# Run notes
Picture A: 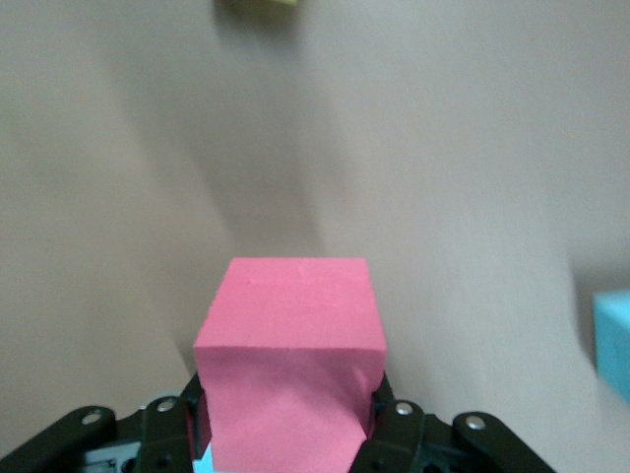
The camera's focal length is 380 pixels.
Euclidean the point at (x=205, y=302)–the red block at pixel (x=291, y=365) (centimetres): 21.1
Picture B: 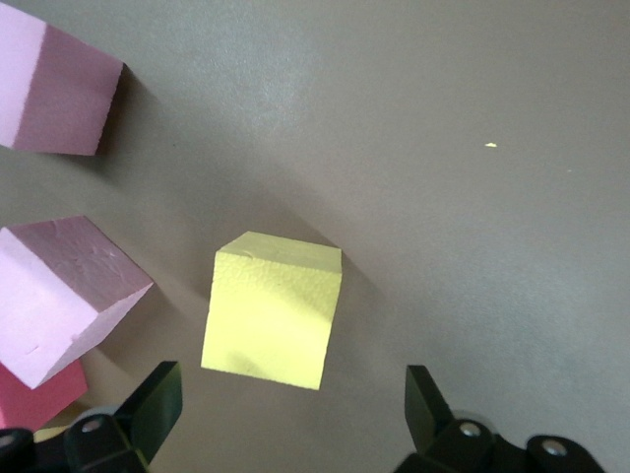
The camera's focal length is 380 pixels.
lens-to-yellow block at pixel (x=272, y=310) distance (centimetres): 18.0
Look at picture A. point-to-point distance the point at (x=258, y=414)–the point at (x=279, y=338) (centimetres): 2.8
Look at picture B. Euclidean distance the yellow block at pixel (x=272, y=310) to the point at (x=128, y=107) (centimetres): 15.5
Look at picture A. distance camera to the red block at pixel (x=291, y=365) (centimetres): 11.6
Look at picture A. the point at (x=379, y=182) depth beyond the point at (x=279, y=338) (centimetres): 14.8
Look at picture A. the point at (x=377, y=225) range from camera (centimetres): 27.2
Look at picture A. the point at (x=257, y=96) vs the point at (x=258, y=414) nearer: point at (x=258, y=414)
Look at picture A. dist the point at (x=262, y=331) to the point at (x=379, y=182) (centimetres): 17.1
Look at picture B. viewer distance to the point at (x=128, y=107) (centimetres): 22.9
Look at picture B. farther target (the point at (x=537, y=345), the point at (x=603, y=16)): point at (x=537, y=345)
